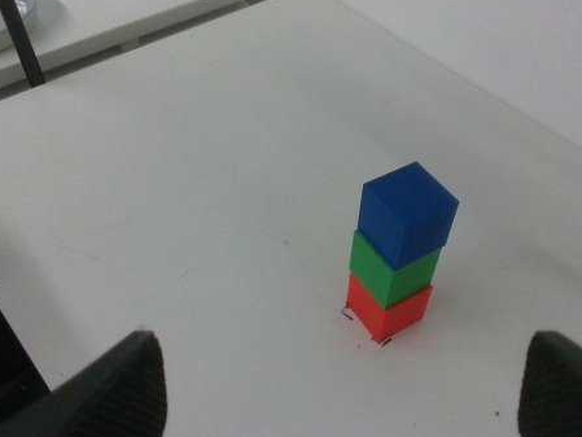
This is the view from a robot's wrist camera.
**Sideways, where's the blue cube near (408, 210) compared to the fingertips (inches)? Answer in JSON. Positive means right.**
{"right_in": 2.3}

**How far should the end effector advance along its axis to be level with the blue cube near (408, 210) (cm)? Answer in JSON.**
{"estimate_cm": 27.7}

